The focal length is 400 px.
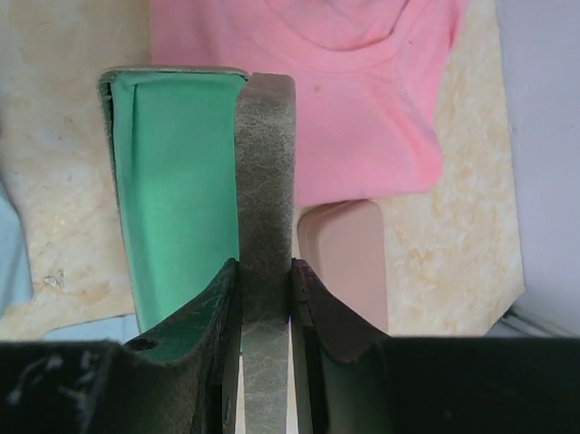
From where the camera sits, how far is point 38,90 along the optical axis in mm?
203

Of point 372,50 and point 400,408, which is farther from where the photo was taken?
point 372,50

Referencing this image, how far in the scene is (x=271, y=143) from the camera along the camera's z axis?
107 millimetres

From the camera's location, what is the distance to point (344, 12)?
0.269 m

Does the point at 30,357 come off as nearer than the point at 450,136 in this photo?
Yes

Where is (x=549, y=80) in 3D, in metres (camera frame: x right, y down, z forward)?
(0.252, -0.133, 0.390)

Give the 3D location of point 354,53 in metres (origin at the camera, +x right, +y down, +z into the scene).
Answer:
(0.045, -0.115, 0.281)

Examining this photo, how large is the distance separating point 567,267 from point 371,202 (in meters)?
0.358

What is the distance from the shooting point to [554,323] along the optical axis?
608 mm

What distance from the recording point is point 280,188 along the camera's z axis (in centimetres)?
11.5

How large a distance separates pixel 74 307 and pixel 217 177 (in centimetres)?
13.7

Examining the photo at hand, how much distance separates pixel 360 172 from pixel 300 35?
0.354ft

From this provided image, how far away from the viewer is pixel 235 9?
0.749 feet

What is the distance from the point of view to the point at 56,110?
0.691ft

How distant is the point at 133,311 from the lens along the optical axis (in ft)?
0.894

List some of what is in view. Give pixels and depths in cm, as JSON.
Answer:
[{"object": "pink case", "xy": [347, 260], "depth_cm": 33.2}, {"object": "open spectacle case", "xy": [265, 157], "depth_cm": 10.9}]

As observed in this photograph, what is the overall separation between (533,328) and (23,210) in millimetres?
685

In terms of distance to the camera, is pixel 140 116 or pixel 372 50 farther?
pixel 372 50
